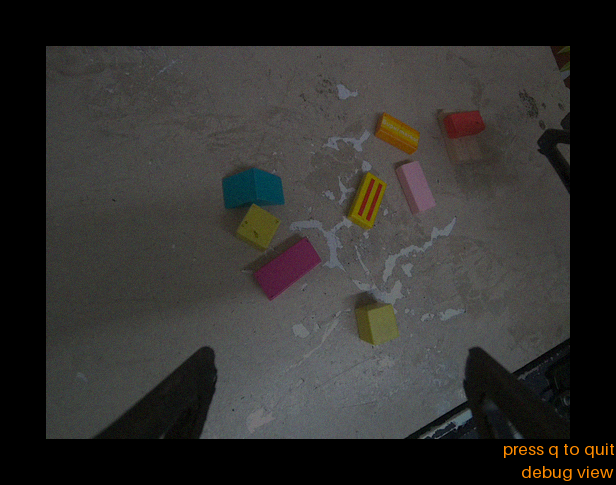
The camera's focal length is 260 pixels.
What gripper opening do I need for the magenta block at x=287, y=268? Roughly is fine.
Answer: Approximately 3 cm.
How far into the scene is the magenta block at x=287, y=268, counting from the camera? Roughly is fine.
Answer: The camera is 24 cm from the magenta block at x=287, y=268.
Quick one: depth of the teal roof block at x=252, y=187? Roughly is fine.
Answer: Its depth is about 24 cm.
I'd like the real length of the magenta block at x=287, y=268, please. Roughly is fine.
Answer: Around 6 cm, longest side.
